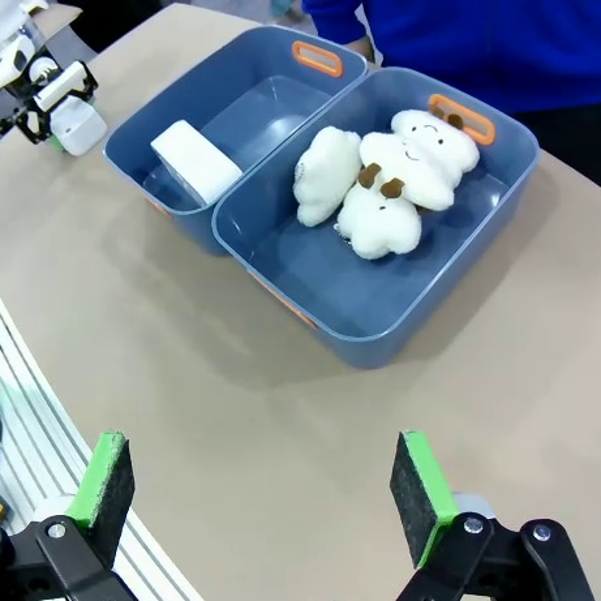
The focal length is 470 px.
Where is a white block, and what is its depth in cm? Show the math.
Position in the image: (196, 159)
Endpoints: (176, 179), (212, 143)
Apparent size = √((212 - 176)² + (179 - 143)²) = 51 px
True size ≈ 5.4 cm
Distance = focal length · true size / apparent size = 470 · 5.4 / 51 = 49.8 cm
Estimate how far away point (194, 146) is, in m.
0.477
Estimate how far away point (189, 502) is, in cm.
41.6
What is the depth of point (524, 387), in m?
0.368
